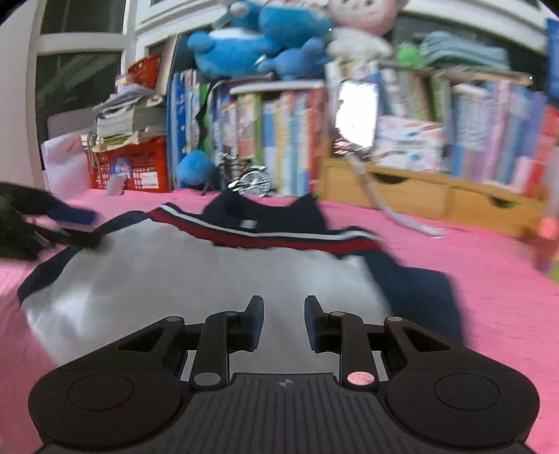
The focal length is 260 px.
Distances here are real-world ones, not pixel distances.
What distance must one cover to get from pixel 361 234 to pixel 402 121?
0.259 m

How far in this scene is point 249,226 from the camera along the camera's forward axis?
0.324 m

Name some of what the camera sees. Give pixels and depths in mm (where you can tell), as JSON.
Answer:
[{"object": "white shirt", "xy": [168, 276]}, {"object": "pink blanket", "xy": [489, 272], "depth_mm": 284}, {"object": "bookshelf", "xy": [280, 140], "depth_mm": 517}, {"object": "red crate", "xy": [133, 168], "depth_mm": 579}, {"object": "small model bicycle", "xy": [252, 180], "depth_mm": 532}]

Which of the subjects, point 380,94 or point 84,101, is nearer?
point 380,94

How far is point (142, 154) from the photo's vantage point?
1.808ft

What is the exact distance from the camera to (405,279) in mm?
215

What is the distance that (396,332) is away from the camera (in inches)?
3.06

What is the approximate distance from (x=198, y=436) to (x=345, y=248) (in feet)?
0.785

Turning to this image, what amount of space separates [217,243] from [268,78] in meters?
0.376

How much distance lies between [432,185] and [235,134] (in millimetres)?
408

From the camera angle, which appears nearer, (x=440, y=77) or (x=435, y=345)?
(x=435, y=345)

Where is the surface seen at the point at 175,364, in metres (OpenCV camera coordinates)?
(-0.034, 0.038, 0.069)

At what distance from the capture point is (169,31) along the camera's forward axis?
0.594m

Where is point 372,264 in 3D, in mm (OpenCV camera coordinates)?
(81, 21, 234)

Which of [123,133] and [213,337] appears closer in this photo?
[213,337]

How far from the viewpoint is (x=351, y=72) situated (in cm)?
42.8

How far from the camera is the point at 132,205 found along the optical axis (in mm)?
500

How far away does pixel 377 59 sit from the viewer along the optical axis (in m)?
0.420
